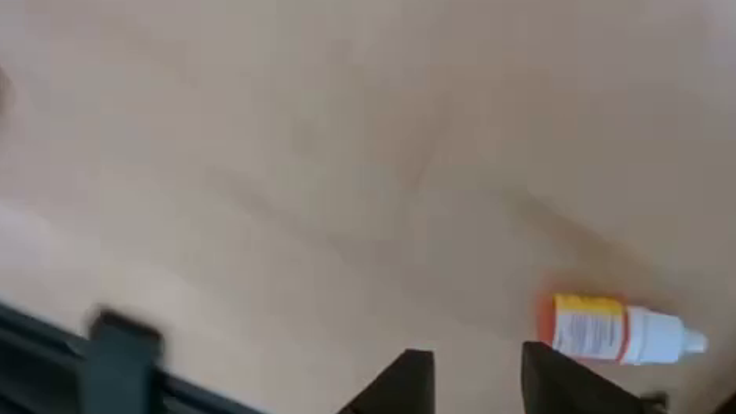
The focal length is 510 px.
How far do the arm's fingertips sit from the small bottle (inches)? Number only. 2.1
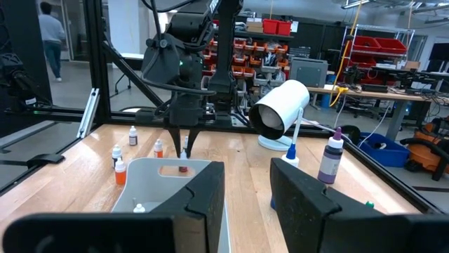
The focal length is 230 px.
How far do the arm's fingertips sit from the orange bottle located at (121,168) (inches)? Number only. 14.2
